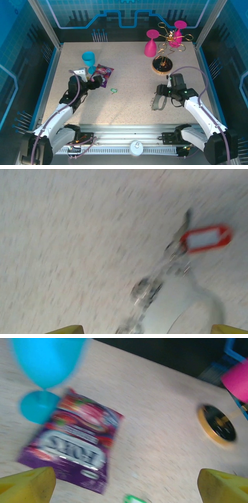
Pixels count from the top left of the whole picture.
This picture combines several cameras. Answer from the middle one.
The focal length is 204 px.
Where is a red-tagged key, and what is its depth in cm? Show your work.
Position in the image: (205, 236)
Opposite edges: (182, 243), (233, 232)
Size in the image = √((233 - 182)² + (243 - 232)²) = 52 px
Real size ≈ 5.0 cm
Depth = focal length × real size / size in the image = 204 × 5.0 / 52 = 19.6 cm
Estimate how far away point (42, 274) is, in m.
0.251
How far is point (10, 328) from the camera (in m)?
0.253
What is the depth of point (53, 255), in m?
0.251
